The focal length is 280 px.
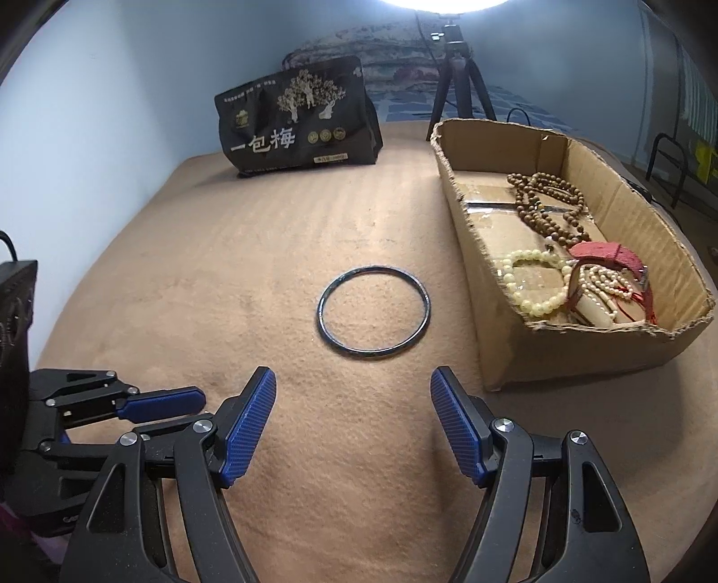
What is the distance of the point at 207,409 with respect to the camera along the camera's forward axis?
14.5 centimetres

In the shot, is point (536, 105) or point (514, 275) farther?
point (536, 105)

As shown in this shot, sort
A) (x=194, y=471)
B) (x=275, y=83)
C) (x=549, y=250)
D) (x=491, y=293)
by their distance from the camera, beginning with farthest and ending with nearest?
(x=275, y=83)
(x=549, y=250)
(x=491, y=293)
(x=194, y=471)

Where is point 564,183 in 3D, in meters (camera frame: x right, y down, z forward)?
(0.225, -0.123, 0.212)

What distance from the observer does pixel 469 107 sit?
25.7 centimetres

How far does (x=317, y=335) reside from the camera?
0.549ft

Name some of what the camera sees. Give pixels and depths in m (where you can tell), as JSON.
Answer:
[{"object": "cardboard box", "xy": [575, 354], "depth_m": 0.084}, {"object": "tripod", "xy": [462, 67]}, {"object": "cream bead bracelet", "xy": [534, 287]}, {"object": "red strap", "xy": [610, 258]}, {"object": "dark thin bangle", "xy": [369, 353]}, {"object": "black snack bag", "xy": [296, 121], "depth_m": 0.311}]

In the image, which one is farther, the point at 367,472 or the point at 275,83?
the point at 275,83

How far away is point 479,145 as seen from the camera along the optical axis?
0.800 ft

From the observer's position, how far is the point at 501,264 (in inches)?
6.77

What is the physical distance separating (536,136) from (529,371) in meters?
0.27

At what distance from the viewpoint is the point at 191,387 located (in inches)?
5.63

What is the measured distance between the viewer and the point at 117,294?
0.25m

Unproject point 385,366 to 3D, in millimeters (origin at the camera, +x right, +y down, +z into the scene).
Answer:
(17, 37, 146)

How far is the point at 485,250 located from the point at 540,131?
0.25m

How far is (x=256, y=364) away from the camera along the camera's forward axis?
0.16m

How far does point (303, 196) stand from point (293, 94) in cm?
15.4

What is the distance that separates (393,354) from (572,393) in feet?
0.35
